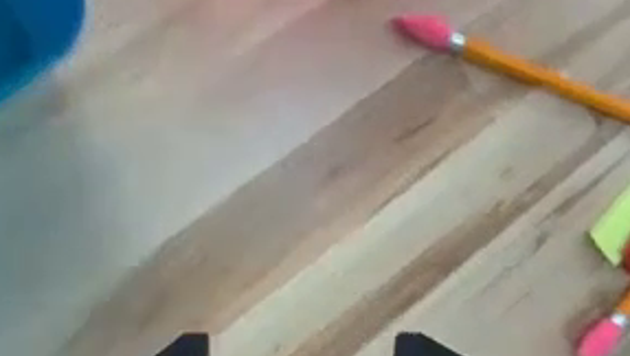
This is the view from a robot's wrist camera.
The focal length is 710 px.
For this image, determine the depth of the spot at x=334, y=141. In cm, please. 31.0 cm.
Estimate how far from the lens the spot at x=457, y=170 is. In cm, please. 33.3 cm.
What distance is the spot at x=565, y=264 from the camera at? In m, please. 0.352 m.
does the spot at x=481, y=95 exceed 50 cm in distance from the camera No.
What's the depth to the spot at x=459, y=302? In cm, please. 32.8 cm.
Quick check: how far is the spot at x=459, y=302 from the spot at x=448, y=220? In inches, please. 1.5 in.
